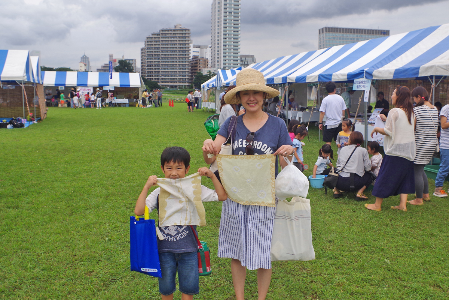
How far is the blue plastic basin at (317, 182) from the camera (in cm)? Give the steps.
Opposite edges: (307, 177), (325, 177)
Real size ≈ 30.1 cm
Size in the image = 325 - 307 = 18 px
Focal length ≈ 320 px
Depth = focal length × real size / size in the image = 320 × 30.1 / 18 = 535.1 cm
